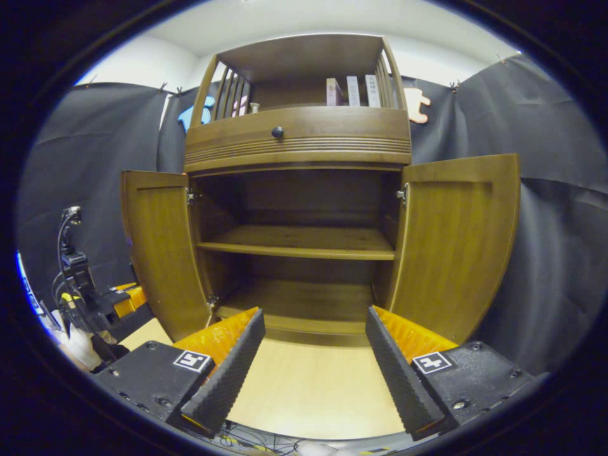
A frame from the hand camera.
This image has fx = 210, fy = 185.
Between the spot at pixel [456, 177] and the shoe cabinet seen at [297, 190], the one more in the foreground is the spot at pixel [456, 177].
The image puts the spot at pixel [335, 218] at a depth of 829 mm.
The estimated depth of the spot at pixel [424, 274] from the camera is 303 mm.
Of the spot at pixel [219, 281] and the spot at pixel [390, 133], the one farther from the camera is the spot at pixel [219, 281].
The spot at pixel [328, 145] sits 393 mm from the camera.
